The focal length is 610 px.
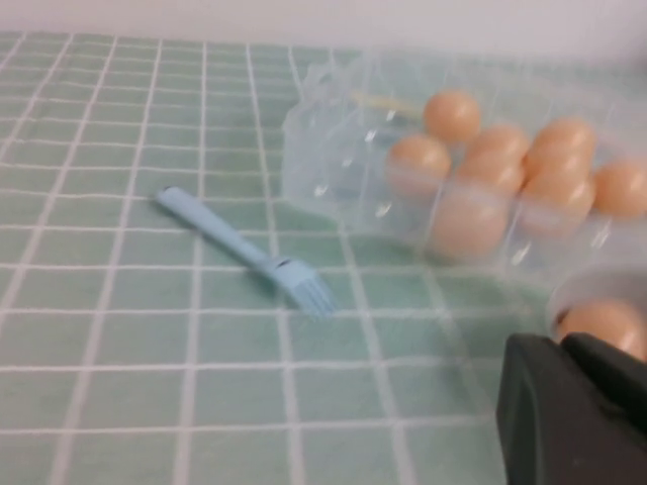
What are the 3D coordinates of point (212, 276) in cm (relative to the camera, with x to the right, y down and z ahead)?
(-6.4, 1.6, 34.7)

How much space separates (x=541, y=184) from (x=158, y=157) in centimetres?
27.4

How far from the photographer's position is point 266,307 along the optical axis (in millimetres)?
331

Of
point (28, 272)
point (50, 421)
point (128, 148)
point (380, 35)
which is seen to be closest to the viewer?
point (50, 421)

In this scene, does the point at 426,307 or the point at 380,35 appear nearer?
the point at 426,307

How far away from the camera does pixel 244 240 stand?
1.211ft

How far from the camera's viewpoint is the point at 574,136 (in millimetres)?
478

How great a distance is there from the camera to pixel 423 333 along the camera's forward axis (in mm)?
333

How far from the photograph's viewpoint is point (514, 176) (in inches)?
16.97

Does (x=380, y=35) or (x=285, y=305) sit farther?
(x=380, y=35)

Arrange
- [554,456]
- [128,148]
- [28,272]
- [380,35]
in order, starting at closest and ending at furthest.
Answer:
[554,456]
[28,272]
[128,148]
[380,35]

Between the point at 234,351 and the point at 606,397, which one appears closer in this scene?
the point at 606,397

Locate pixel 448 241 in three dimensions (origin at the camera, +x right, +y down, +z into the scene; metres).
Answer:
(0.074, -0.004, 0.372)

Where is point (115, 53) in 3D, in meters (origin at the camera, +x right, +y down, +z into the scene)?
(-0.214, -0.199, 0.631)

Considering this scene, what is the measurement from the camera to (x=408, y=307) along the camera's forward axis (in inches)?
13.82

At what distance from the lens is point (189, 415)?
0.871 feet

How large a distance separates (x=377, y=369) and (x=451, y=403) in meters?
0.038

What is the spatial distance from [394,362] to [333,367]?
1.29 inches

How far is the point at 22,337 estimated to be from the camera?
292mm

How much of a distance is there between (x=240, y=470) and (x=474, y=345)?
14.8 cm

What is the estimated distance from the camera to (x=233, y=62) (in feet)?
2.125

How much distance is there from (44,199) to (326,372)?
221 mm

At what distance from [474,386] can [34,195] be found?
0.292m
